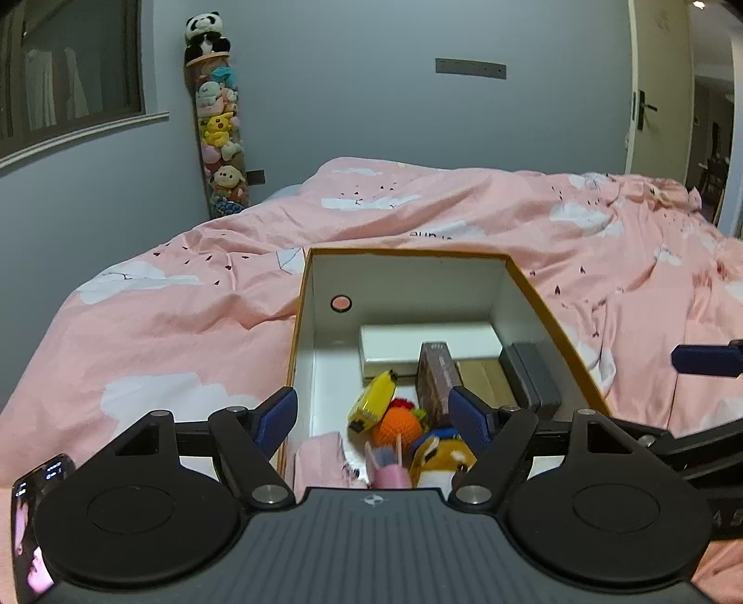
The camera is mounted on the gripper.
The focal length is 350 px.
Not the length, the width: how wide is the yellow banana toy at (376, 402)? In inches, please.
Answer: 1.0 in or so.
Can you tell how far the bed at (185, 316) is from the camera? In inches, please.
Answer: Somewhere near 12.2 in.
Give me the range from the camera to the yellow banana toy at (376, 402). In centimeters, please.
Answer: It's 28.4 cm away.
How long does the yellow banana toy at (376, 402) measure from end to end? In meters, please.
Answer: Around 0.065 m, longest side.
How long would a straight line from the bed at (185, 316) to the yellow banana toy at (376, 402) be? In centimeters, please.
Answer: It's about 20.5 cm.
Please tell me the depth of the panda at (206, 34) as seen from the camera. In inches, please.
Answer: I'd estimate 50.4 in.
